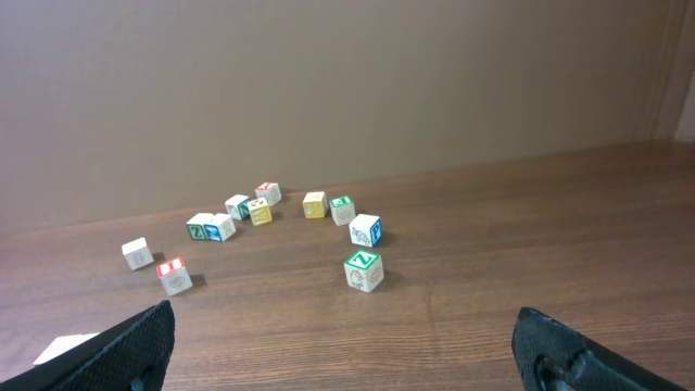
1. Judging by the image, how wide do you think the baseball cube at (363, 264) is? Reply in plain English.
A gripper closing on the baseball cube at (363, 264) needs an opening of about 0.040 m.
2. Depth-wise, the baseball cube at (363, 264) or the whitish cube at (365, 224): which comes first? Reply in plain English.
Of the baseball cube at (363, 264) and the whitish cube at (365, 224), nearest the camera position is the baseball cube.
